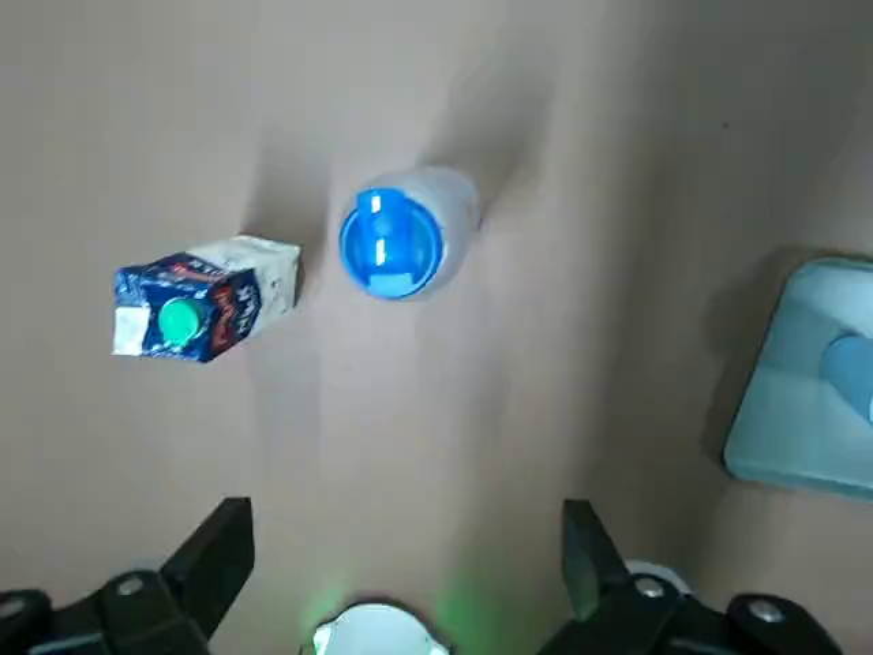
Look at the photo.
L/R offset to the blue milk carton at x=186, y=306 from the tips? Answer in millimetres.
The lateral offset of the blue milk carton at x=186, y=306 from the gripper fingertips is 199 mm to the left.
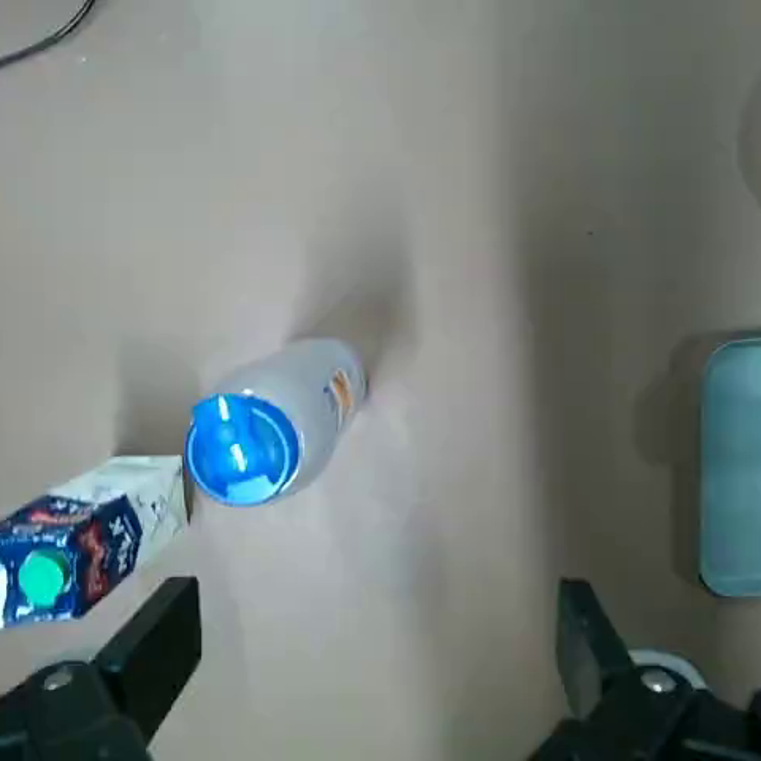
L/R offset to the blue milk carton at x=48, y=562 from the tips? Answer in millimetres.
The lateral offset of the blue milk carton at x=48, y=562 from the gripper fingertips is 258 mm to the left.
